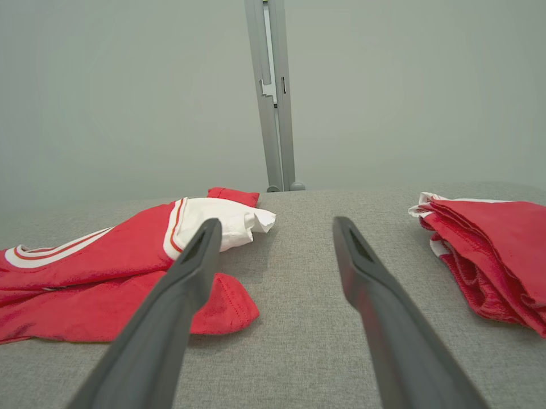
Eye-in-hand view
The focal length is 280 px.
The z-distance from the camera to the surface at (348,103) is 0.650 m.
In camera coordinates, the surface at (180,180) has a depth of 0.781 m.
The surface at (348,103) and the surface at (180,180) are 0.486 m apart.
The direct distance between the surface at (484,171) and the surface at (6,79) works out to 1.243 m.
Between the surface at (153,137) and the surface at (336,312), the one that comes first in depth is the surface at (336,312).
The distance from the camera to the surface at (6,79) minus the distance to the surface at (206,274) comes out to 0.586 m.
The surface at (484,171) sits 0.702 m from the camera.
The surface at (206,274) and the surface at (336,312) are 0.178 m apart.
